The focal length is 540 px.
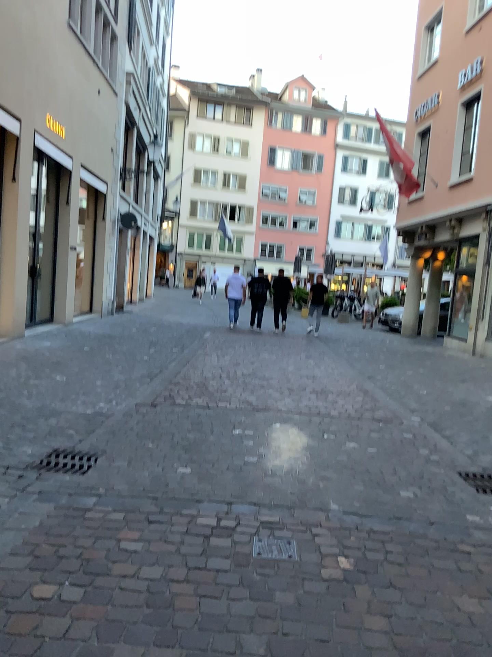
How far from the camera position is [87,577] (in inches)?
89.8

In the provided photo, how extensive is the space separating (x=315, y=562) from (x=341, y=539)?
1.04 ft

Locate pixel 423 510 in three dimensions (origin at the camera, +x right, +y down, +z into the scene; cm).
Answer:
(108, 115, 331)

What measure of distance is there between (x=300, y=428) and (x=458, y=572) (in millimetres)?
2315

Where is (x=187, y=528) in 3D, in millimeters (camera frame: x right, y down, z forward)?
(-299, 1067, 2801)

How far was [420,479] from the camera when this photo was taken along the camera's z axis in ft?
12.7

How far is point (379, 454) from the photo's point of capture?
4.33 m

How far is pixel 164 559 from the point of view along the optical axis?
2467 millimetres

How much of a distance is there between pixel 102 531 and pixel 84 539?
0.11 m

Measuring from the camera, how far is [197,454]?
4.03 meters

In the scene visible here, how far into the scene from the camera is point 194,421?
486 centimetres

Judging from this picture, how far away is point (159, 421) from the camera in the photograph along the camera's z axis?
4.83m

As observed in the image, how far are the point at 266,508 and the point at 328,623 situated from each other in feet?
3.60

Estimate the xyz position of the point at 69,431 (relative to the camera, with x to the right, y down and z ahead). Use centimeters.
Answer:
(-144, 90, 446)

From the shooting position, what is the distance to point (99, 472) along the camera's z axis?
11.8 ft

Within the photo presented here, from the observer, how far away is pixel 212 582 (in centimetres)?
229
